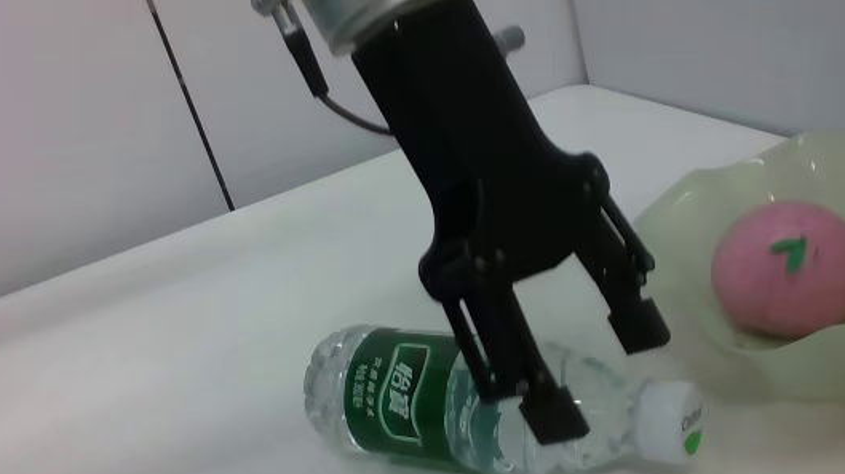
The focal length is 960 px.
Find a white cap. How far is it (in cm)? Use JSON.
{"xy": [668, 406], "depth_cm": 36.8}
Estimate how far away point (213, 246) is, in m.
0.77
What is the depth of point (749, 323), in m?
0.45
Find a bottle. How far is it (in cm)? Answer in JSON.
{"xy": [387, 393], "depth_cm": 41.4}
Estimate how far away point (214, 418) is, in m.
0.53
